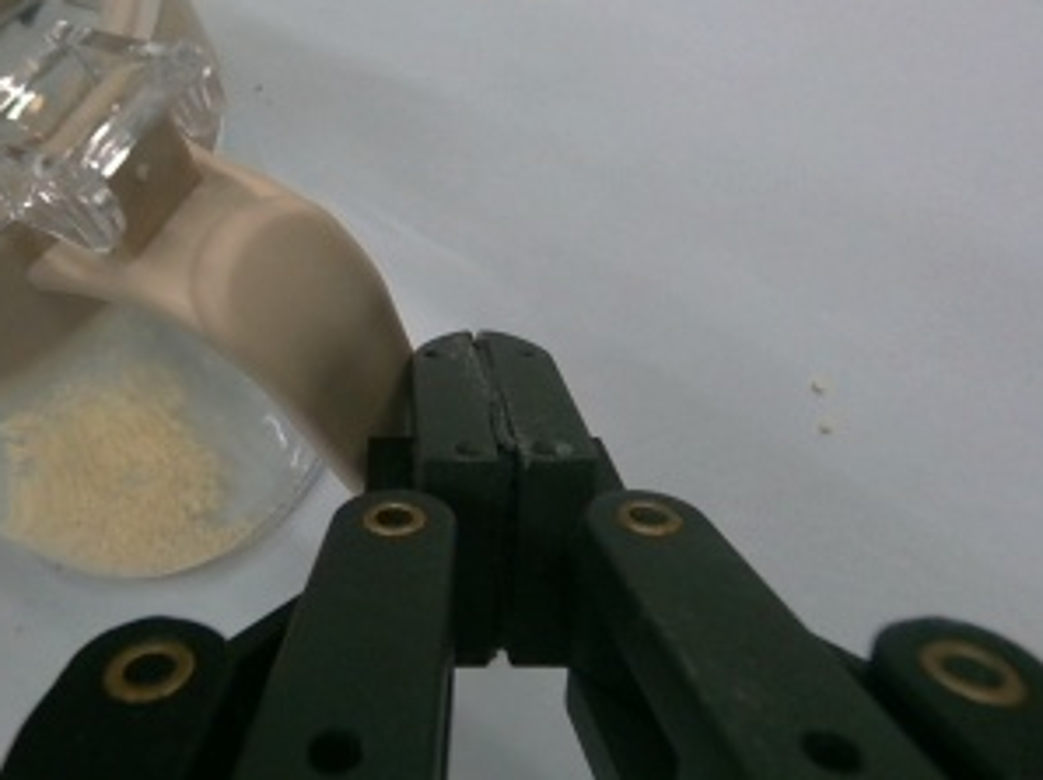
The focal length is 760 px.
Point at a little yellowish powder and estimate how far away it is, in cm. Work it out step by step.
Location: (113, 473)
Opposite edges: (3, 526), (200, 443)
Size in pixels = sqrt((200 - 3)**2 + (526 - 443)**2) = 214 px
Real size ~ 4.6 cm
Depth = focal length * real size / size in pixels = 760 * 4.6 / 214 = 16.3 cm
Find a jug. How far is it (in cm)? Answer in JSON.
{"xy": [68, 323], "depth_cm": 8.4}
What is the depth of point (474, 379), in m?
0.090
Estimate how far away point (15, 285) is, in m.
0.077
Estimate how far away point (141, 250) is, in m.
0.072
